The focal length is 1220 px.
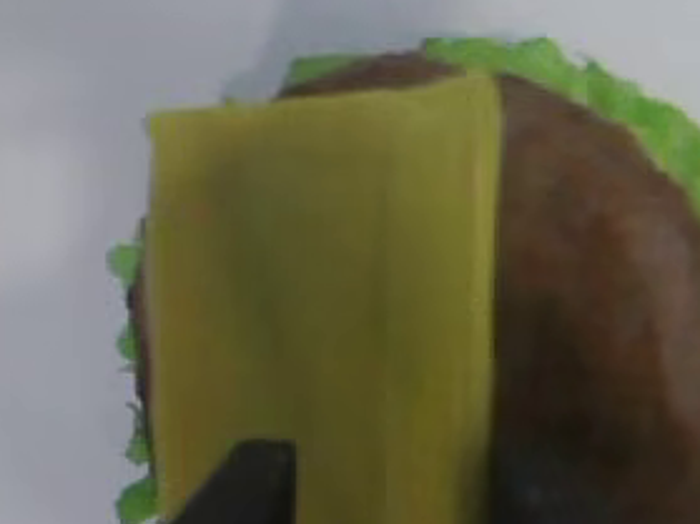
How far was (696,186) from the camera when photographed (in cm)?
15.7

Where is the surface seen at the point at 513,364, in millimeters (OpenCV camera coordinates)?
(21, 13, 158)

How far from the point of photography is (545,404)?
0.156 m

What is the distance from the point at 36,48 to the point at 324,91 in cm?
9.4

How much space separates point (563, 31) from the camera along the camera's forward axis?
0.639ft

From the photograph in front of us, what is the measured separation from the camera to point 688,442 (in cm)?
14.7

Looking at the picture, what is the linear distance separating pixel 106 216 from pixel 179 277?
0.241 ft

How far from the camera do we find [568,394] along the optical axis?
0.505 feet

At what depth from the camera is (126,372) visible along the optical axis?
0.765 ft

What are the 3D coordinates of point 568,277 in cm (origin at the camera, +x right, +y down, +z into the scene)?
(2.7, 0.2, 15.2)

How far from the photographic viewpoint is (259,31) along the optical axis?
0.711 ft

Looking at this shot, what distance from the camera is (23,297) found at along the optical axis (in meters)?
0.241

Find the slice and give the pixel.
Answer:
(324, 394)

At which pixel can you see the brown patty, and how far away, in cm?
(613, 344), 15.0 cm
